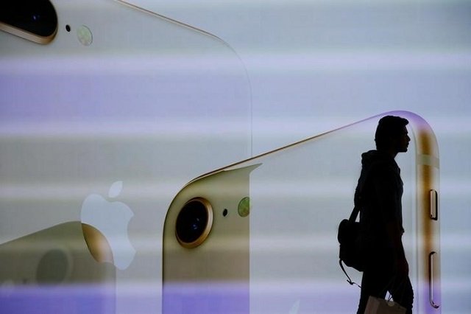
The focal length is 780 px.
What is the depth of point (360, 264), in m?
4.788
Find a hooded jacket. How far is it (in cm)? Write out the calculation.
Location: (378, 200)
Edge pixels: (377, 250), (380, 151)
Size in the image = sqrt((380 - 377)^2 + (250 - 151)^2) = 99 px
Actual size ≈ 60.8 cm
Depth = focal length * actual size / size in the image = 780 * 60.8 / 99 = 479.0 cm
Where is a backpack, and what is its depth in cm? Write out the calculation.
Location: (350, 244)
Edge pixels: (351, 284), (353, 208)
Size in the image = sqrt((353 - 351)^2 + (284 - 208)^2) = 76 px
Actual size ≈ 46.2 cm
Depth = focal length * actual size / size in the image = 780 * 46.2 / 76 = 474.2 cm
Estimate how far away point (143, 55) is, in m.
4.410
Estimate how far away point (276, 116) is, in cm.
492.1
